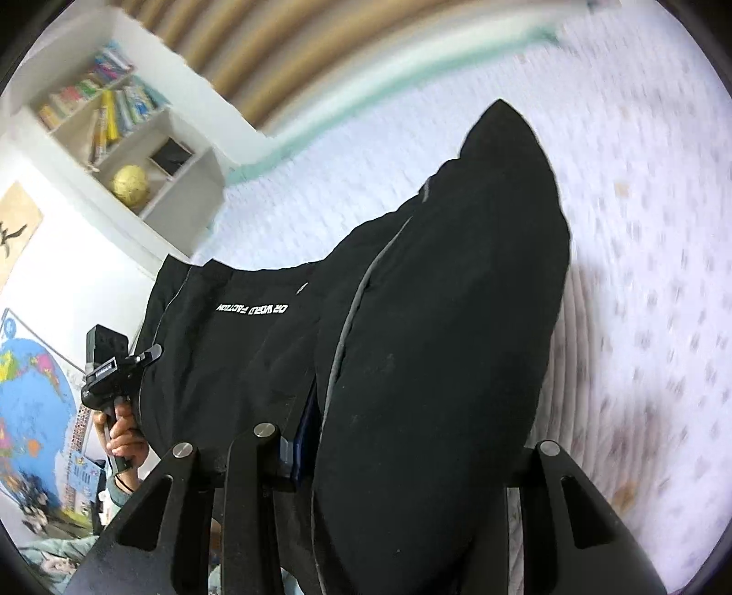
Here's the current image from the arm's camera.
Estimate the depth separation of pixel (158, 260) relative to pixel (347, 135). Roughly is fine. Write numbers in words.
fifteen centimetres
Need depth of pixel (249, 186) from the camera. Roughly is fine. Write numbers in words.
one hundred twelve centimetres
Based on this photo, what's the distance between pixel (226, 120) and pixel (347, 135)? Roughly is fine. Write numbers in words.
sixty-eight centimetres
Please tell me the depth of pixel (226, 120) as seen from the camera. Roughly is fine. Write numbers in words.
ninety-eight centimetres
Relative to the camera, is pixel (556, 106) farther off than pixel (203, 151)? (Y/N)
N
Looking at this photo, what's the depth of pixel (178, 197)? Roughly is fine. Write numbers in words.
one hundred eight centimetres
